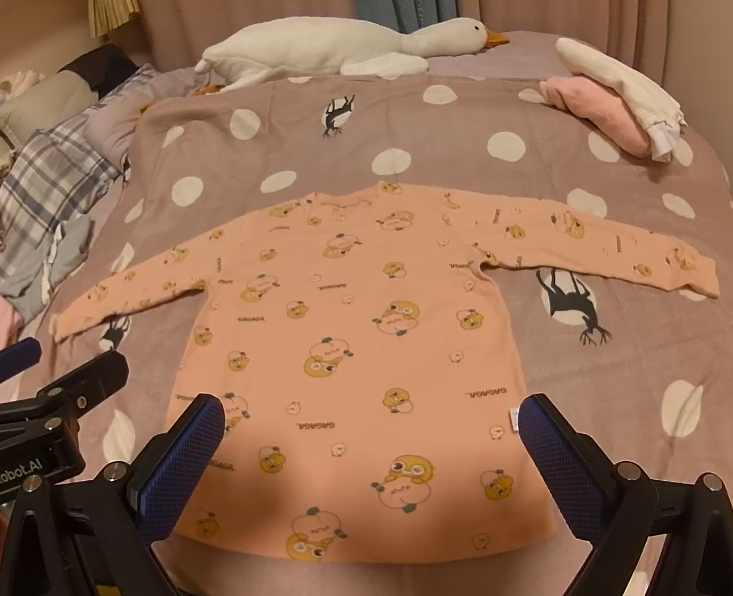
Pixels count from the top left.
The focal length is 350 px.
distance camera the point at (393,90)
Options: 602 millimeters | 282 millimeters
602 millimeters

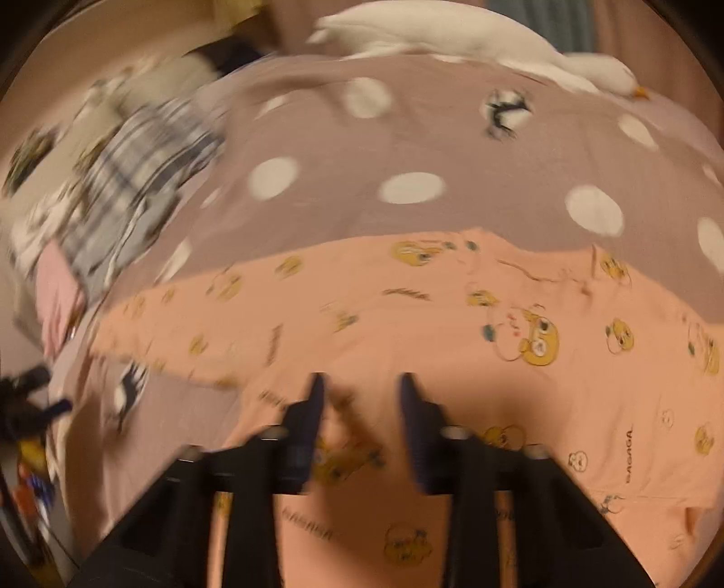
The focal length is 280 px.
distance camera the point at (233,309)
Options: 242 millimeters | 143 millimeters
242 millimeters

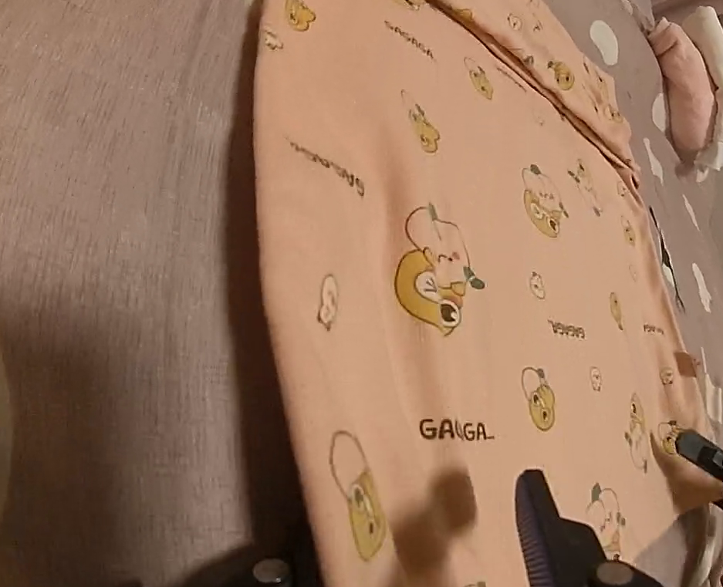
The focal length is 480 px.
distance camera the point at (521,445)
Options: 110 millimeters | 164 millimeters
164 millimeters

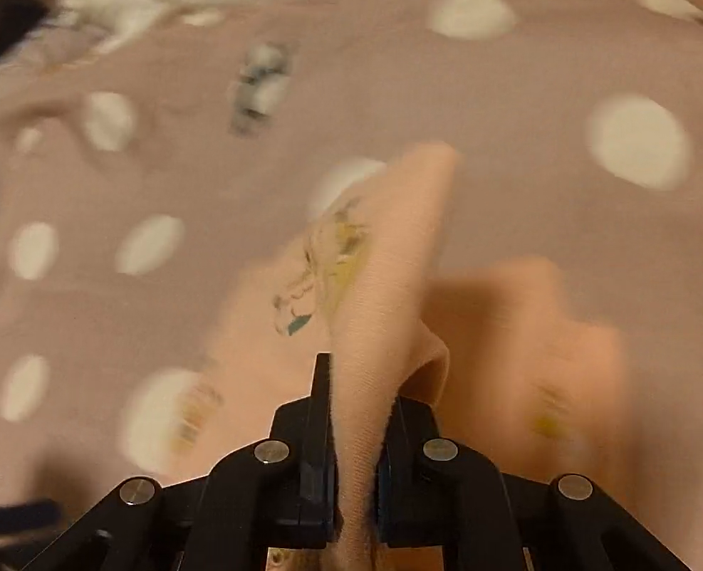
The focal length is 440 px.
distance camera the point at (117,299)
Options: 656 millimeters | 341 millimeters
341 millimeters

